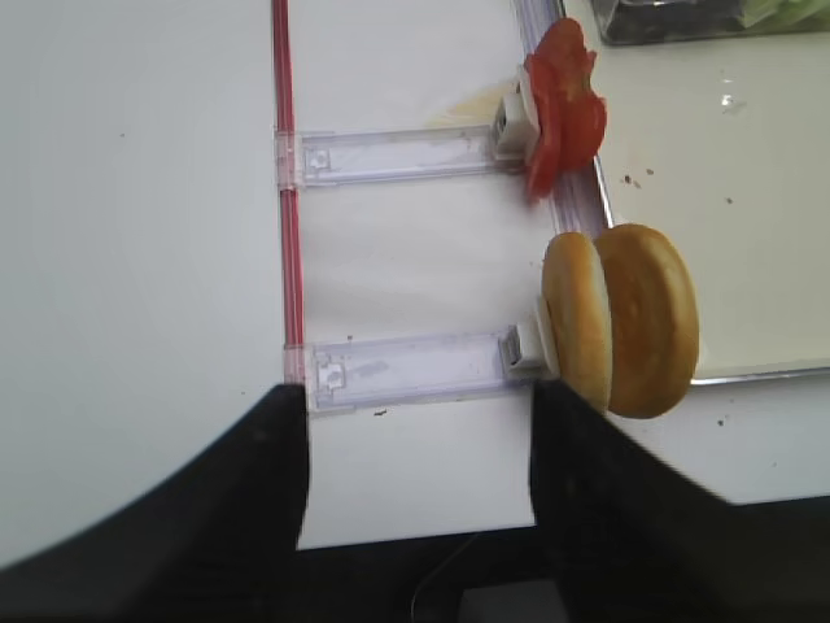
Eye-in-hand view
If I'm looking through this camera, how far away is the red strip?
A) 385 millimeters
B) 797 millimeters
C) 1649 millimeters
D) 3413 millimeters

A)

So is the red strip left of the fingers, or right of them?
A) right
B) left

B)

